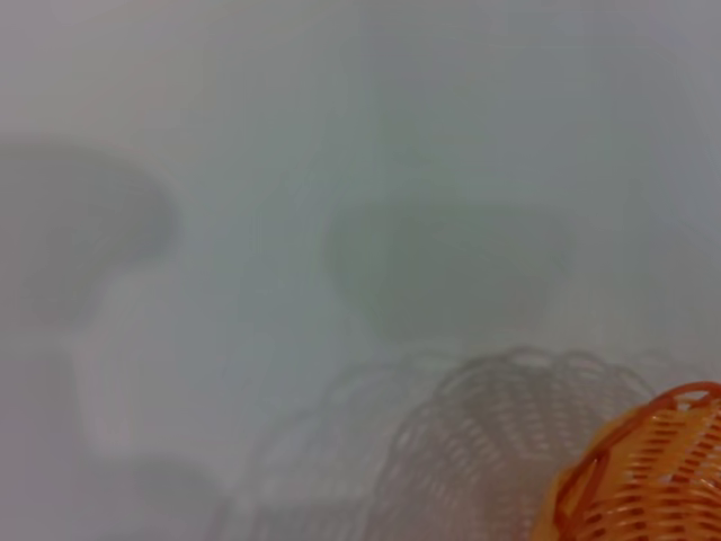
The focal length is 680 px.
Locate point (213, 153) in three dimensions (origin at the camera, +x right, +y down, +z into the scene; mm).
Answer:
(-45, -39, 223)

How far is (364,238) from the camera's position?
0.809 feet

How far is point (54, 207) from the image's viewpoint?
0.632 ft

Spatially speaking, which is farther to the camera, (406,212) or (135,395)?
(406,212)

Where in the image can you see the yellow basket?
(648, 475)

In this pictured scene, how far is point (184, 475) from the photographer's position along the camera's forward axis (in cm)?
19.4

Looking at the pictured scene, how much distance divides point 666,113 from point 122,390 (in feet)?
1.04

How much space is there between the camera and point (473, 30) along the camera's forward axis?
0.30m

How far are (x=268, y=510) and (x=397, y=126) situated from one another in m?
0.15

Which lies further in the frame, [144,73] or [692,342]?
[692,342]

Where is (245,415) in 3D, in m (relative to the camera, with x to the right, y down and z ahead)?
(-0.033, 0.043, 0.207)

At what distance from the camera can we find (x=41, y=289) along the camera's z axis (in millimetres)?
186

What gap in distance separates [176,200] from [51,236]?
0.04 meters

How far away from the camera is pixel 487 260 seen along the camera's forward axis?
27.6cm

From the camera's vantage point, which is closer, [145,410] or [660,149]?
[145,410]

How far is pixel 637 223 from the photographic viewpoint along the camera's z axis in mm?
335

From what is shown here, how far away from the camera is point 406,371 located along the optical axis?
0.24 m

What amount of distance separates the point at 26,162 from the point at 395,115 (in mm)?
135
